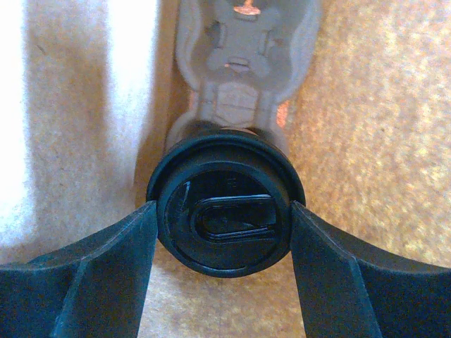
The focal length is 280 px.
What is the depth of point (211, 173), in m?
0.132
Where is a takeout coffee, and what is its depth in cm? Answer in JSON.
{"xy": [225, 211], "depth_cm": 13.6}
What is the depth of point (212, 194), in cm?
13.5
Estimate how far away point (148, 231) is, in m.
0.123
